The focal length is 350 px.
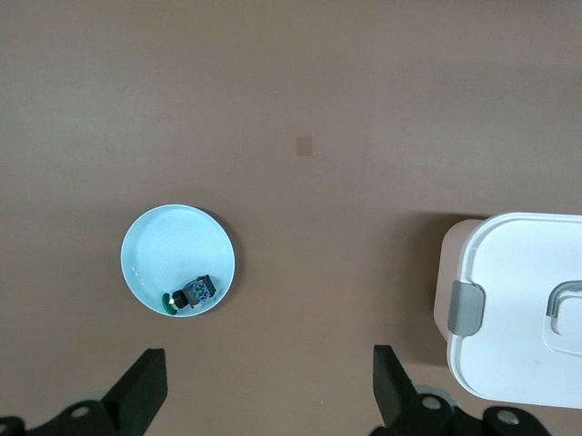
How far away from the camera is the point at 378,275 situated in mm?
574

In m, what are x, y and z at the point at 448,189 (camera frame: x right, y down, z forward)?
(0.243, -0.051, 0.551)

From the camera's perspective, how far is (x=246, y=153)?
556mm

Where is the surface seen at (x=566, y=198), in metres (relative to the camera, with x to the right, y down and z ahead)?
(0.427, -0.036, 0.546)

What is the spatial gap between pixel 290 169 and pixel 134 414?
46.4 cm

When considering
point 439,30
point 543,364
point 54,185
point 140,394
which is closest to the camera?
point 140,394

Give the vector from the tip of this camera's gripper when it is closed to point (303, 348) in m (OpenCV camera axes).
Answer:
(0.026, 0.152, 0.430)

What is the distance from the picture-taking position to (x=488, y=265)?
411mm

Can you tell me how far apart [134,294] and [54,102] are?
333 mm

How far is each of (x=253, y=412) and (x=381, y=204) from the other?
42.2 cm

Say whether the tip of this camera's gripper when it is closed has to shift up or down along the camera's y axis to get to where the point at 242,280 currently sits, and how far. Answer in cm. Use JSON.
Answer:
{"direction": "down", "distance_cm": 3.4}

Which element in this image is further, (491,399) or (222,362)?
(222,362)

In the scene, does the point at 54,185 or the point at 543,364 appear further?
the point at 54,185

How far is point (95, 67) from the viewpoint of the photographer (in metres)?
0.55

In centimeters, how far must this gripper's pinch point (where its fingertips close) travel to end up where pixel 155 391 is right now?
5.2

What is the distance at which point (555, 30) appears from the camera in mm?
516

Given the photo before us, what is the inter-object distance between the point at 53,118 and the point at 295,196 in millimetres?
408

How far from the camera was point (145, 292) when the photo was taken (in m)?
0.58

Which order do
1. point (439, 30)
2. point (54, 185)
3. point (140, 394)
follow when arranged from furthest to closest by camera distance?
point (54, 185), point (439, 30), point (140, 394)

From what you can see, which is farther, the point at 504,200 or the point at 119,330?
the point at 119,330

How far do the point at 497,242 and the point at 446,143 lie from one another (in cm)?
20.0

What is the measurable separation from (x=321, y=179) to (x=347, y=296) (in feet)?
0.65

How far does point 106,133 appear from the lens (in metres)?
0.56

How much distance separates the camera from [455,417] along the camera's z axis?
0.10 metres

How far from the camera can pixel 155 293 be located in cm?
58.2

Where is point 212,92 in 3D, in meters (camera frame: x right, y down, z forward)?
(-0.127, -0.202, 0.546)

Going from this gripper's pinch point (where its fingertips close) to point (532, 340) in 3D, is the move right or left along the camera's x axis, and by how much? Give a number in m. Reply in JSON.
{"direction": "right", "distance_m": 0.297}
